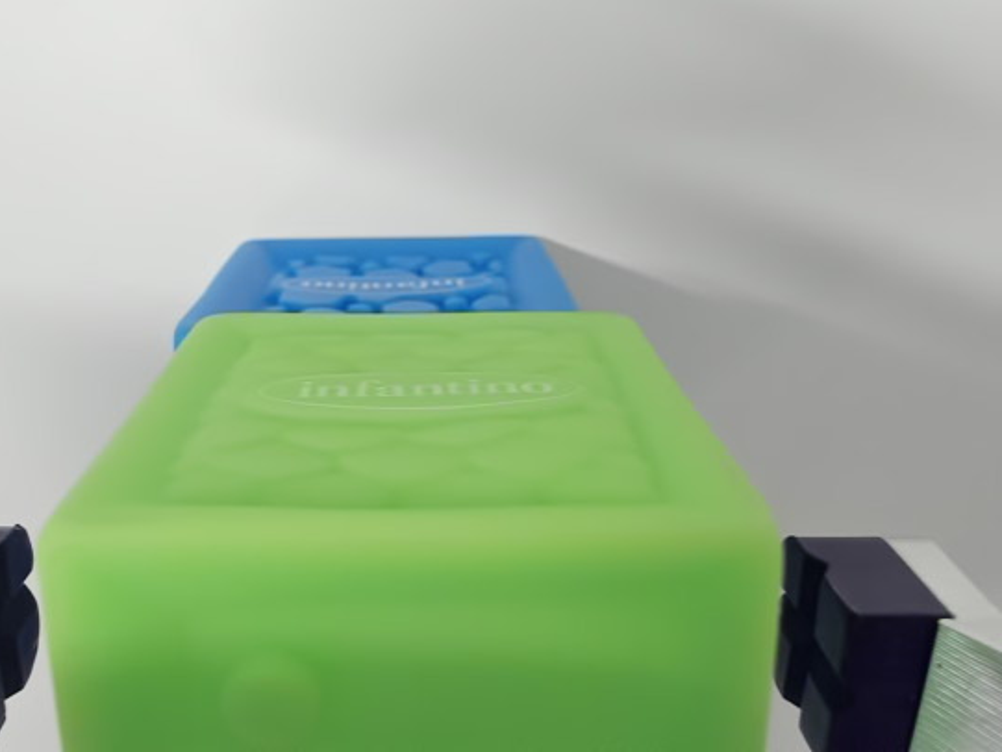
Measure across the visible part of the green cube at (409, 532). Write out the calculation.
Actual span ≈ 5.1 cm
Edge pixels: (47, 532), (775, 532)
Span in pixels = 775 - 47 = 728 px
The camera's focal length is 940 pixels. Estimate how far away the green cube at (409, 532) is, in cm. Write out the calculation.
Depth = focal length · actual span / span in pixels = 940 · 5.1 / 728 = 6.6 cm
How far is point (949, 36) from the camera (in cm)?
15.5
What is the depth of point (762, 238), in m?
0.17
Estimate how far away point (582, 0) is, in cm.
15.4
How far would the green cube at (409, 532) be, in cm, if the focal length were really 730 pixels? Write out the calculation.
Depth = focal length · actual span / span in pixels = 730 · 5.1 / 728 = 5.1 cm
